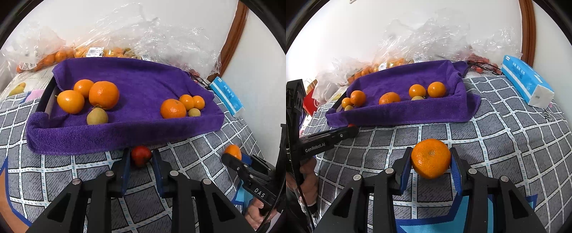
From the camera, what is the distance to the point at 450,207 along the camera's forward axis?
0.09 meters

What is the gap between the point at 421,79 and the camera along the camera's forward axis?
27.8cm

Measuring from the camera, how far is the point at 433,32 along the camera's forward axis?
263 millimetres

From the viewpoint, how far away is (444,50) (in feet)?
0.96

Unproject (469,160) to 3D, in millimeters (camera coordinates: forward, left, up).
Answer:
(120, -45, -45)

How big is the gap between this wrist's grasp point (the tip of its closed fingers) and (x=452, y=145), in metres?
0.03

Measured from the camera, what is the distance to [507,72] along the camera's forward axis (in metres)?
0.22

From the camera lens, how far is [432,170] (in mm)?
91

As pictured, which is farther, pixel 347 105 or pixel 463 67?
pixel 463 67

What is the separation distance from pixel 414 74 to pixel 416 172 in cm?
28.6

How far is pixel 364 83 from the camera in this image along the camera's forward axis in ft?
1.04

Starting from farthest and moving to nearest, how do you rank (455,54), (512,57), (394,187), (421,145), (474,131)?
1. (455,54)
2. (512,57)
3. (474,131)
4. (421,145)
5. (394,187)

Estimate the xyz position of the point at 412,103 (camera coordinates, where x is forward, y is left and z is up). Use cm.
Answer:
(15.8, 2.7, 2.8)

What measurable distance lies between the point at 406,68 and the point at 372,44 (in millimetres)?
300

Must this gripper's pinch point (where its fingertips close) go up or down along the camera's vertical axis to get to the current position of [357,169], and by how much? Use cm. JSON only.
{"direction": "down", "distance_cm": 3.4}

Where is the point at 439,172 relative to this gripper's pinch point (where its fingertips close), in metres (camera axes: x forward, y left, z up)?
(-0.036, -0.006, -0.009)

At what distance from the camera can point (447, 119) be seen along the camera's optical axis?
164 millimetres

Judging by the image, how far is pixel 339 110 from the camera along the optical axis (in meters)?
0.23

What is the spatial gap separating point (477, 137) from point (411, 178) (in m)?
0.10

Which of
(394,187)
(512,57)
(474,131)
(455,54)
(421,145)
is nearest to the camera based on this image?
(394,187)

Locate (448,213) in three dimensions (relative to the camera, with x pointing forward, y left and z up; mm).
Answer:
(80, -17, -90)

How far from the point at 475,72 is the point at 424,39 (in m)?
0.20

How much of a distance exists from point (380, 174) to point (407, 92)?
20.1cm

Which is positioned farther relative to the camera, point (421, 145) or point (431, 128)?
point (431, 128)

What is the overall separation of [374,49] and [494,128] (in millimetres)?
579

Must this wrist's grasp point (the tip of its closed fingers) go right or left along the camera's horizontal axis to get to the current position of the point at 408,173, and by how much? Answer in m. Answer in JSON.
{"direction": "left", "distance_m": 0.021}

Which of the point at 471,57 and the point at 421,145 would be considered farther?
the point at 471,57
